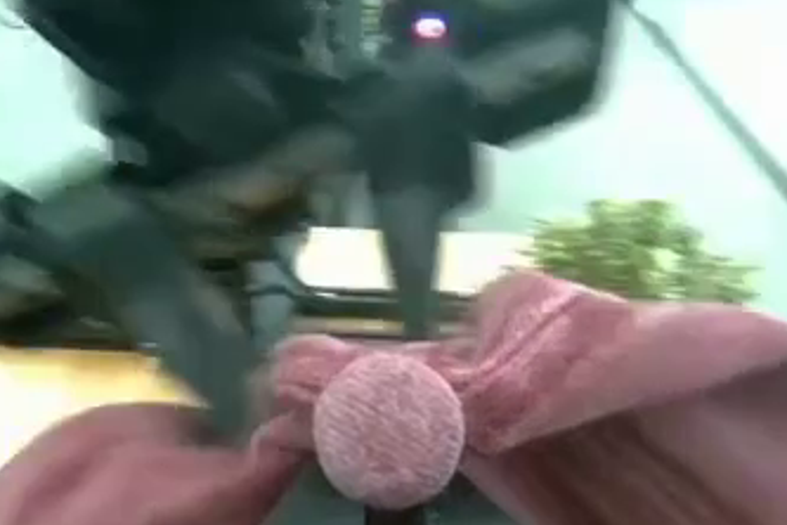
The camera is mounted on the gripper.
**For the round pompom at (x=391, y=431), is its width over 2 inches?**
no

